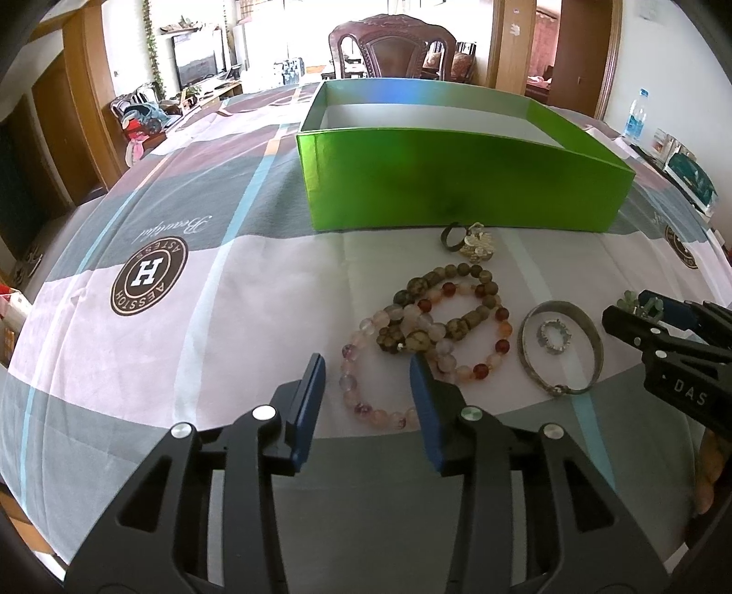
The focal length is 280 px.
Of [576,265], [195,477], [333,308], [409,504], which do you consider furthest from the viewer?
[576,265]

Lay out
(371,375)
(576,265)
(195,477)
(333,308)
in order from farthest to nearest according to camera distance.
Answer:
(576,265), (333,308), (371,375), (195,477)

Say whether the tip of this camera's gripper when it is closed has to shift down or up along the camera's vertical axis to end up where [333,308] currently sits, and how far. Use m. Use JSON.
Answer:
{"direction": "up", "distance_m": 0.025}

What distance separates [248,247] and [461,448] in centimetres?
17.4

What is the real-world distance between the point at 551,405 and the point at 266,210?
233 millimetres

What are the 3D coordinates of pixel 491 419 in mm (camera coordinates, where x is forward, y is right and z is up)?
(71, 37, -38)

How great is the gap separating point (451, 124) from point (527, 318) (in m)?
0.276

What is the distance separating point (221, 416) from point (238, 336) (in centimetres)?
4.5

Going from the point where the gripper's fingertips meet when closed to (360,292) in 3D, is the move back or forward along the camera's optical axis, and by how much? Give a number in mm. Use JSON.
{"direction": "forward", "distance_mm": 27}

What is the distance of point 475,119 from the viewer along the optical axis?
294 millimetres

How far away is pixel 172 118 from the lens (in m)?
1.958

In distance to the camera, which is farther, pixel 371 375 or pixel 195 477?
pixel 371 375

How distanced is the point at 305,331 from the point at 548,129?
35.4 cm

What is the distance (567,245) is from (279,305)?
0.221 meters

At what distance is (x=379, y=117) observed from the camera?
0.964 ft

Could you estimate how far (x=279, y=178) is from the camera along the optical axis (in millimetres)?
240

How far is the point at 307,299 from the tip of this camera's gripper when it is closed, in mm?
51

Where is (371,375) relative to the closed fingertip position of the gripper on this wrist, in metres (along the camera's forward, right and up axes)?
(-0.003, 0.002, -0.005)

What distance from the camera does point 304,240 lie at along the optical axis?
7.31 inches

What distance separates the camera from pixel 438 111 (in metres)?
0.288

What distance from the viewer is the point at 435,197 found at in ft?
0.559

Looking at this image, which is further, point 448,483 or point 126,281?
point 126,281

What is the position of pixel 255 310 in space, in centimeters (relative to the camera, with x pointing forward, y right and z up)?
(15.0, -6.2, -1.2)

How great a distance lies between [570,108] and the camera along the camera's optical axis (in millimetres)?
1923

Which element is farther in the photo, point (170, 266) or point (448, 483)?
point (170, 266)

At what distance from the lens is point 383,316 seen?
0.469ft

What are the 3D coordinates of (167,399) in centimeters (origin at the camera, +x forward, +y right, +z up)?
(11.3, -10.6, -5.8)
